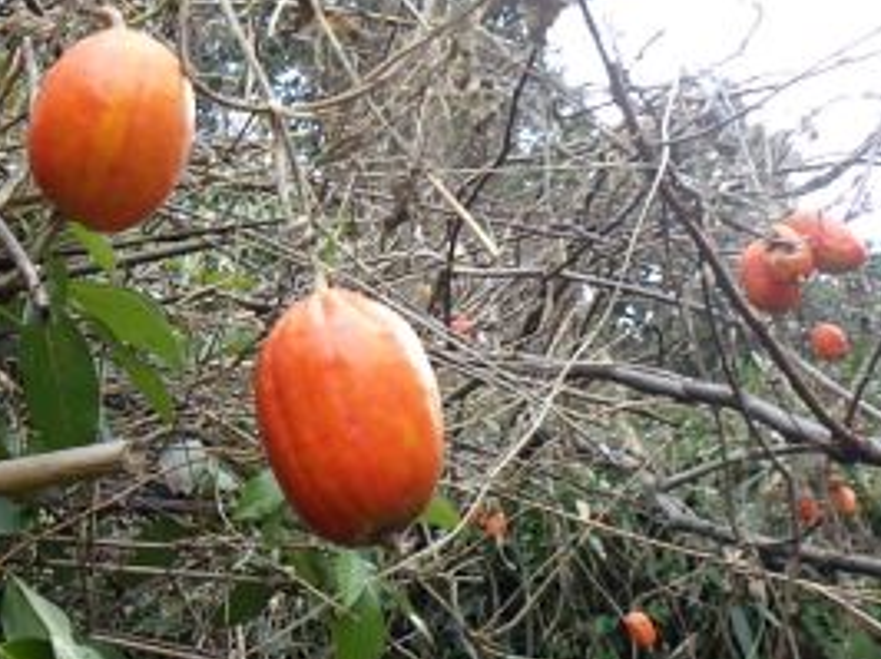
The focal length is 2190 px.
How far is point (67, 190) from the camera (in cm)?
65.0
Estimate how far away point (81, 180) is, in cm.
64.9
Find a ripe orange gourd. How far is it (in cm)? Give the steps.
Position in the image: (349, 415)
Endpoints: (322, 289), (375, 538)
Span in the image = sqrt((375 - 322)^2 + (538 - 289)^2) = 255 px
Actual span ≈ 7.3 cm
Depth = focal length * actual span / span in the image = 2190 * 7.3 / 255 = 62.7 cm
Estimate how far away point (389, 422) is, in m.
0.626
